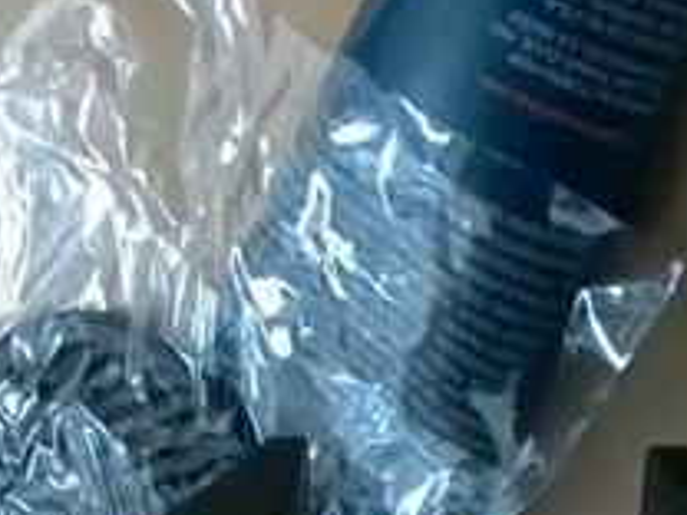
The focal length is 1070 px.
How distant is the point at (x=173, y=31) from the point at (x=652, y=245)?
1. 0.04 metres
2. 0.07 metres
2
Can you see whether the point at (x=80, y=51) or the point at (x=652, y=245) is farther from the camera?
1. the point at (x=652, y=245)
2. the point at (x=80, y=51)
2
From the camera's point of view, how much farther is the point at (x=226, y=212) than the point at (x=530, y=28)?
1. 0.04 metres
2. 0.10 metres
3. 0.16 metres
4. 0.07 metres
1
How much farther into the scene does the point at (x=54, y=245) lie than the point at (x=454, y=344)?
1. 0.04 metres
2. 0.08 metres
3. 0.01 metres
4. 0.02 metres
1
